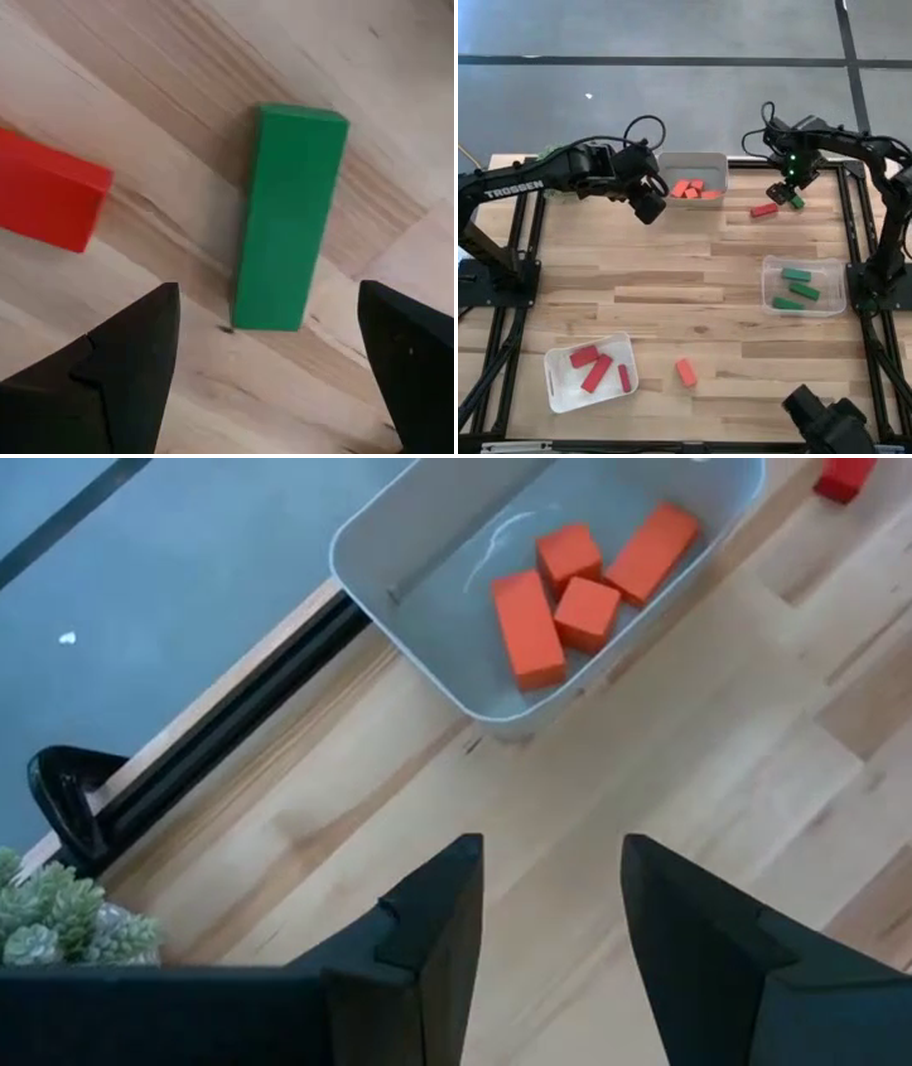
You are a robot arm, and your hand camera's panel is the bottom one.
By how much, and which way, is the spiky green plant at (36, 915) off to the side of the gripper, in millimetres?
226 mm to the left
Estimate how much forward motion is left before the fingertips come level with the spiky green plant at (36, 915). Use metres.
0.111 m
